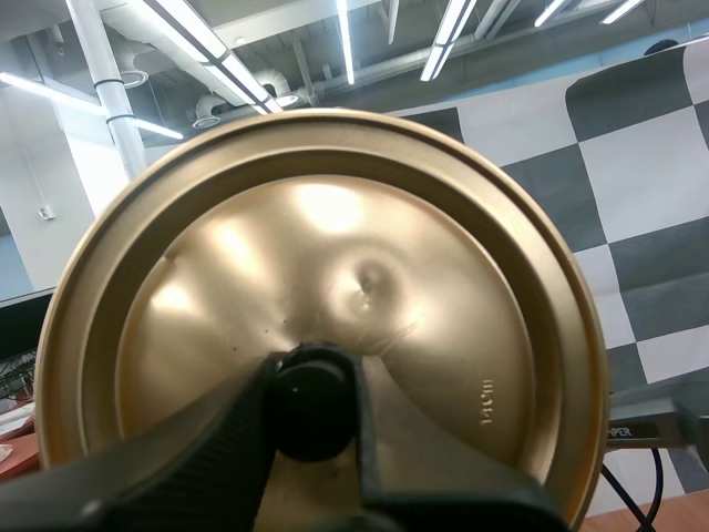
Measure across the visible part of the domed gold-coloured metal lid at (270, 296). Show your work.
Actual span ~ 17.6 cm
Endpoints: (64, 273), (599, 333)
Span in pixels = sqrt((599 - 64)**2 + (333 - 273)**2) = 538 px
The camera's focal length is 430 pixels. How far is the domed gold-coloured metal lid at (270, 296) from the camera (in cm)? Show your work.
Depth = focal length * actual span / span in pixels = 430 * 17.6 / 538 = 14.1 cm
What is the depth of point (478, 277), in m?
0.147
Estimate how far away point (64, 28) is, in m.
3.227
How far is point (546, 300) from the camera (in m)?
0.141
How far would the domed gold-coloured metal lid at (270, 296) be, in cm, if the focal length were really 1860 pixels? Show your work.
Depth = focal length * actual span / span in pixels = 1860 * 17.6 / 538 = 60.8 cm
